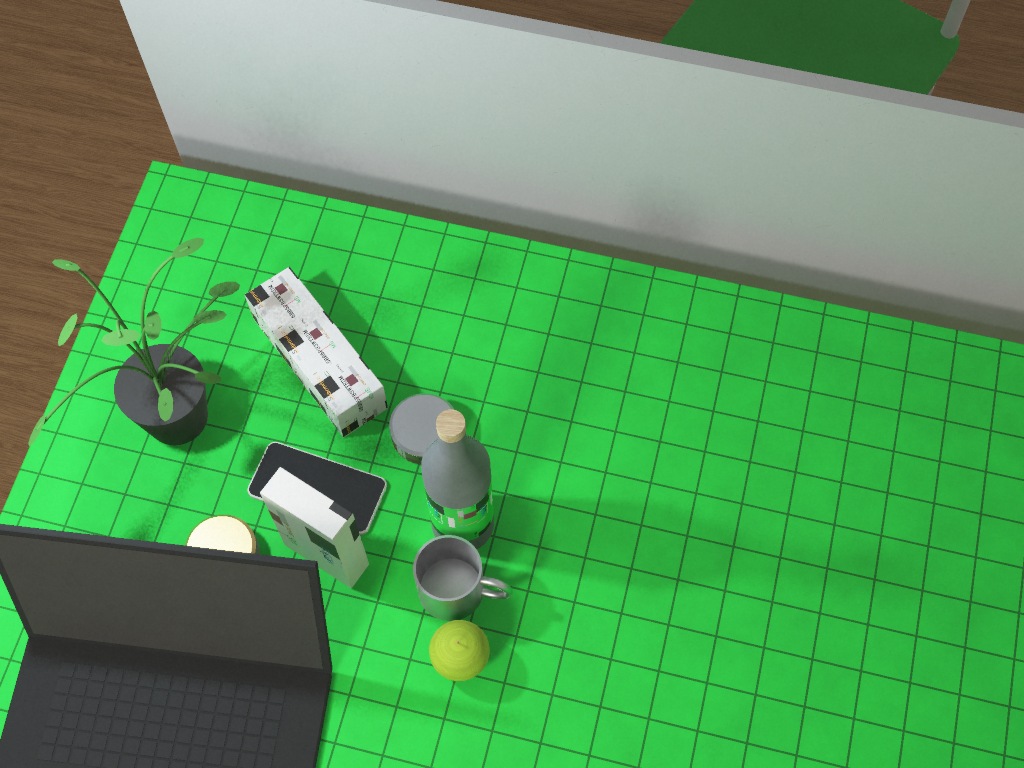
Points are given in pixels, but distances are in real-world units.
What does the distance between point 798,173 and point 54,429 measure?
97.9 cm

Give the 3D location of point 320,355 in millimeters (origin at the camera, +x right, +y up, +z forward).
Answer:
(-236, 35, 1748)

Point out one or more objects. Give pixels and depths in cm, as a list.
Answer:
- box [317, 351]: 175.1 cm
- can [416, 424]: 174.3 cm

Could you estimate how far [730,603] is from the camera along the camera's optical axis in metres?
1.678

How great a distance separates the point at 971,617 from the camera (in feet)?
5.471

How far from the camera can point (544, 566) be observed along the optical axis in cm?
170.0

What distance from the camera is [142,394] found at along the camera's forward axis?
1695mm

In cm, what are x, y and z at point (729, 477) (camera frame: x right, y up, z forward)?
(26.7, -11.5, 174.6)

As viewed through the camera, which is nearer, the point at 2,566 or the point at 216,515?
the point at 2,566

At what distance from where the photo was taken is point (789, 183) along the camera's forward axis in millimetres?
1765

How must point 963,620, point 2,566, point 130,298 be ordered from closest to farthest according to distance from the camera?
1. point 2,566
2. point 963,620
3. point 130,298

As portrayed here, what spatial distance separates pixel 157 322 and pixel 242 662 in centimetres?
40.5

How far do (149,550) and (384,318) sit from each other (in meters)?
0.493

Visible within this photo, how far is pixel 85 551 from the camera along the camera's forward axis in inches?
59.09

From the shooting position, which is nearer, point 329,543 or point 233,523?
point 329,543

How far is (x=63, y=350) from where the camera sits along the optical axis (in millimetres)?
2779

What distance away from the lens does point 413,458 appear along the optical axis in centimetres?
173.9

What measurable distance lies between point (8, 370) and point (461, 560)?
1.424 meters
